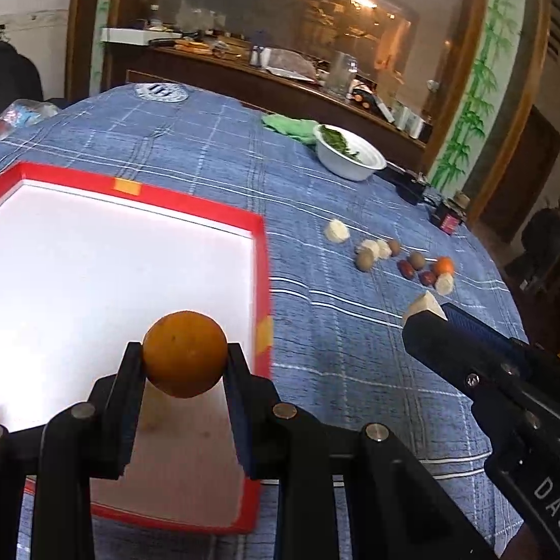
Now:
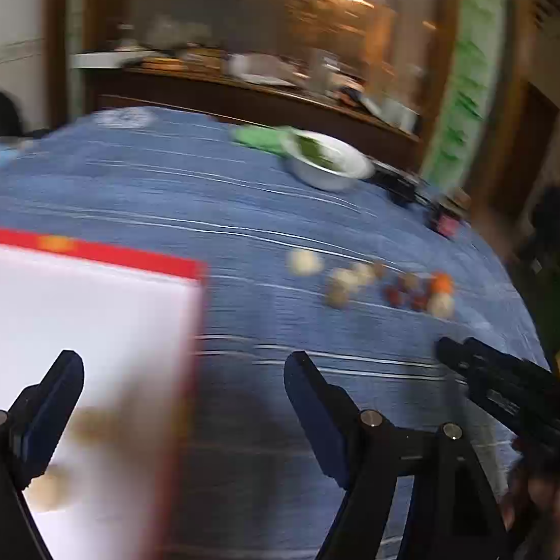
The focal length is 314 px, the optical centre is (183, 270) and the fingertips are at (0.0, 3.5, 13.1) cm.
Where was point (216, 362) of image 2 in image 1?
[281, 299]
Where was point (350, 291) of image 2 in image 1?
[373, 261]
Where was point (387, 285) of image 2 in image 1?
[402, 261]
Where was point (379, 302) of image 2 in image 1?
[395, 273]
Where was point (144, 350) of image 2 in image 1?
[213, 289]
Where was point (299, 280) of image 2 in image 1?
[332, 245]
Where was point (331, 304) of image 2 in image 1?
[359, 267]
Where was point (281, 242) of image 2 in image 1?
[315, 214]
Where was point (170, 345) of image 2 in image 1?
[239, 284]
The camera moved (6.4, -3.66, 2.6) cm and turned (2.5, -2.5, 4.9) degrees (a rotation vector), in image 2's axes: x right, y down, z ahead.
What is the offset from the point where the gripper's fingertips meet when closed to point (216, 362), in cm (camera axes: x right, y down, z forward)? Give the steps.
Same point in image 1: (281, 299)
Lens distortion: small
Without the rotation = (281, 299) rotated by (-2.5, 2.5, -4.9) degrees = (299, 304)
Parallax in x = 299 - 216 = 83 px
Pixels from centre = 299 - 183 = 116 px
Depth = (focal length * move right - pixels from centre * move ahead) / parallax = (314 * 6.4 - 116 * 2.6) / 83 = (2009.6 - 301.6) / 83 = 1708 / 83 = 20.6 cm
Right of the camera ~ 2.3 cm
Down from the camera ~ 6.3 cm
From the fingertips = (right, down, depth) - fingertips = (2.3, 6.3, 20.6) - (0.0, 3.5, 13.1) = (2.3, 2.8, 7.5) cm
If I closed now, would that point be between the fingertips? no
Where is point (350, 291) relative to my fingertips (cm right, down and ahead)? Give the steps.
Same point in image 1: (373, 261)
Lens distortion: too large to triangulate
Depth by eye ~ 26.8 cm
Right of the camera ~ 15.9 cm
Down from the camera ~ 2.1 cm
From the fingertips = (right, down, depth) - fingertips = (15.9, 2.1, 26.8) - (0.0, 3.5, 13.1) = (15.9, -1.4, 13.7) cm
If I closed now, would that point be between the fingertips? no
